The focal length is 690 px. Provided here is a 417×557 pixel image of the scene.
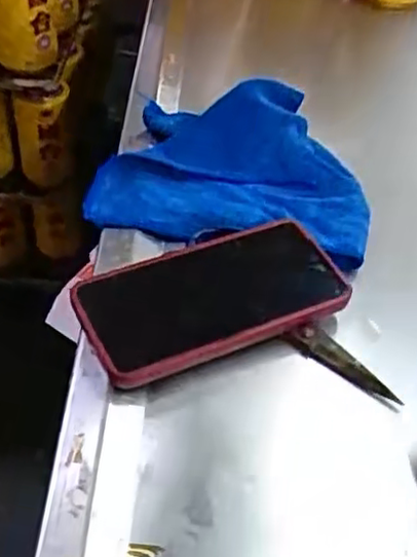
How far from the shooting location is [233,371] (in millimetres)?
421

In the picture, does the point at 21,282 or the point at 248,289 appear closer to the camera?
the point at 248,289

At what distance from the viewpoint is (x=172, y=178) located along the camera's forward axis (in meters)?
0.538

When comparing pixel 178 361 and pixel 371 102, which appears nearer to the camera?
pixel 178 361

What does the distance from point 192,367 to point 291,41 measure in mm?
772

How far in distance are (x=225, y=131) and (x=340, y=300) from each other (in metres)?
0.198

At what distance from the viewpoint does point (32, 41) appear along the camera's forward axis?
971 millimetres

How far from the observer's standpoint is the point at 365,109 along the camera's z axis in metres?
1.209

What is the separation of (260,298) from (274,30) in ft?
2.024

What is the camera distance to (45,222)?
4.073 feet

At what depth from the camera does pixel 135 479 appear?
14.17 inches

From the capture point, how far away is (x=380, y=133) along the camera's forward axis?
123.7cm

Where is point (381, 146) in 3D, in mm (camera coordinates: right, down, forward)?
(308, -233, 1243)

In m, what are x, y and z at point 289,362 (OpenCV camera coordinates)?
(0.050, 0.052, 0.427)

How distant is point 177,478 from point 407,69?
91.4cm

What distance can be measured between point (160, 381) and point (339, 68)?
0.867 m

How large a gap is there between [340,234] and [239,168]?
97 mm

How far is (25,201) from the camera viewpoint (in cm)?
120.4

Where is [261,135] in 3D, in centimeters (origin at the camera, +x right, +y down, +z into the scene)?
(4.3, -11.6, 56.9)

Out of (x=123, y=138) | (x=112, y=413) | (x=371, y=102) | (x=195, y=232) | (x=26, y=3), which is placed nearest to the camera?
(x=112, y=413)

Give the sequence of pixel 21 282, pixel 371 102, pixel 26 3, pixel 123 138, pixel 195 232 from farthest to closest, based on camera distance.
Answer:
pixel 21 282 > pixel 371 102 > pixel 26 3 > pixel 123 138 > pixel 195 232

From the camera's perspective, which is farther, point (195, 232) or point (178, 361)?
point (195, 232)

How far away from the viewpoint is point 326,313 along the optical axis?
441 millimetres
